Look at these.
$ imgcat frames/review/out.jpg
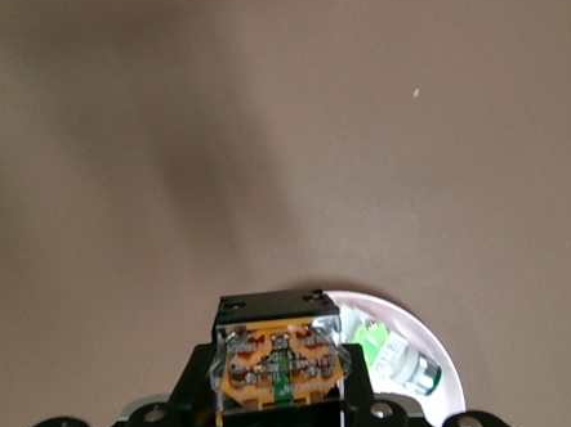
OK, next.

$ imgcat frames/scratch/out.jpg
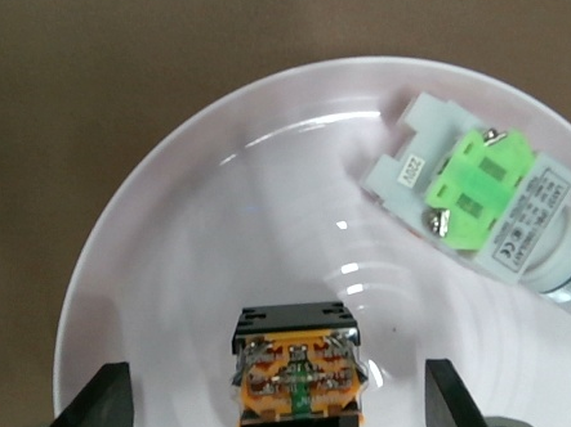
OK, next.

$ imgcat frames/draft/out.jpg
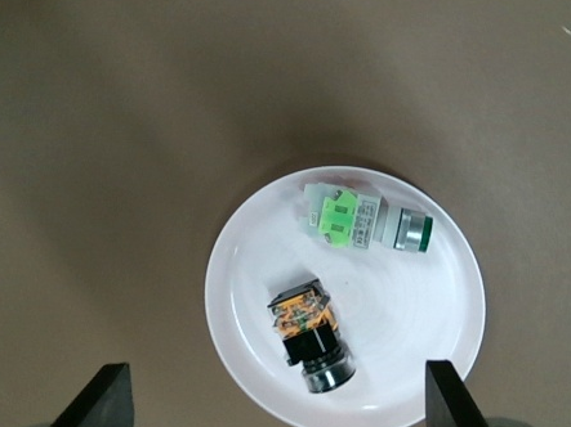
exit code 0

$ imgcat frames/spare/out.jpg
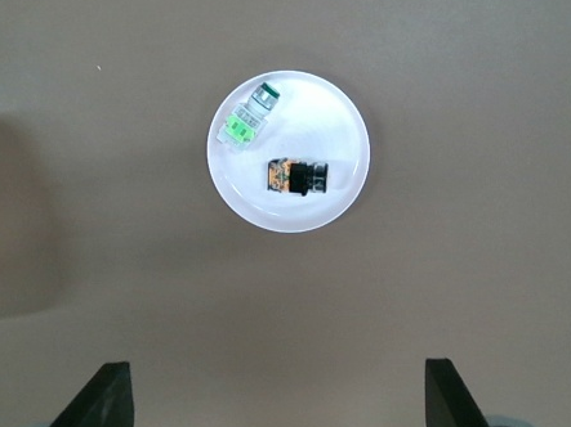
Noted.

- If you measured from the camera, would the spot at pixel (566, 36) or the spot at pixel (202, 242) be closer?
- The spot at pixel (566, 36).
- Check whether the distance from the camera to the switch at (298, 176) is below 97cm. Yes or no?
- Yes.
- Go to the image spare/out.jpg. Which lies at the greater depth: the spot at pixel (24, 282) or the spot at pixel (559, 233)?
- The spot at pixel (24, 282).
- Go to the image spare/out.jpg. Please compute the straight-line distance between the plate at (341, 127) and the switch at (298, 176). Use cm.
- 7.3cm.
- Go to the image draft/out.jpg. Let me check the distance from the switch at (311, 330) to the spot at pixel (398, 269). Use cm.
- 7.1cm.
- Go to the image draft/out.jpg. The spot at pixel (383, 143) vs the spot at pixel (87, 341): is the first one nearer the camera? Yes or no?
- Yes.
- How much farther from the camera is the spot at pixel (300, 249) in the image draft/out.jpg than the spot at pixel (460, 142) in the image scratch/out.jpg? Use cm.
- 21.2cm.
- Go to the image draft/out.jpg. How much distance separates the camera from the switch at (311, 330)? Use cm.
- 32.3cm.
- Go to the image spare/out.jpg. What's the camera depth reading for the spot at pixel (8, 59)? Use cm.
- 58.8cm.
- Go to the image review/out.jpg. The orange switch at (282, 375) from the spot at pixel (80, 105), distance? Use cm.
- 28.9cm.
